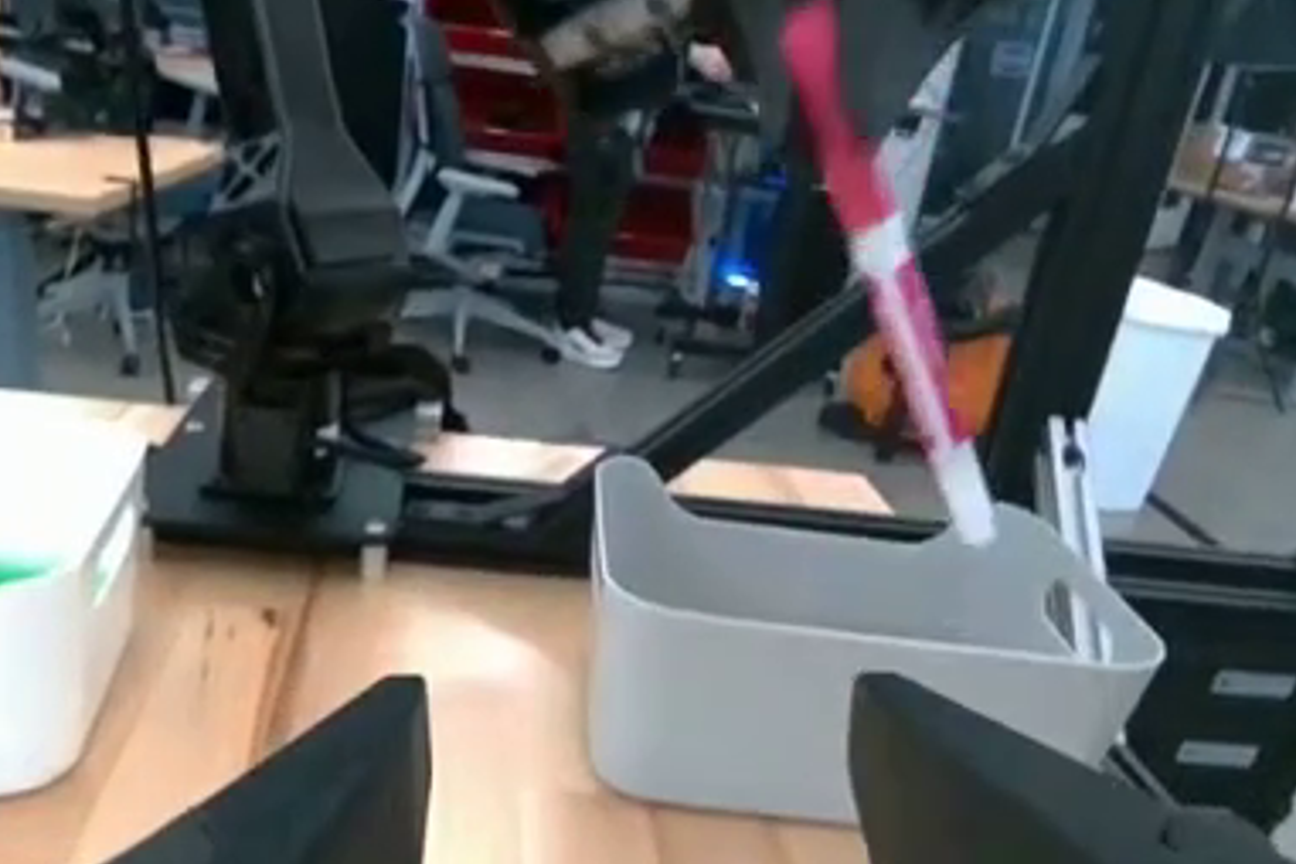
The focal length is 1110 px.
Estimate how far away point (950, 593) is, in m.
0.49
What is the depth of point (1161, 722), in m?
0.58
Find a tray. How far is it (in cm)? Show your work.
Location: (818, 685)
Endpoints: (593, 624), (1139, 693)
Apparent span = √((1139 - 593)² + (693 - 624)²) = 550 px
Actual span ≈ 18.3 cm
Distance from the camera = focal length × actual span / apparent span = 1110 × 18.3 / 550 = 36.9 cm
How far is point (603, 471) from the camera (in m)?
0.45
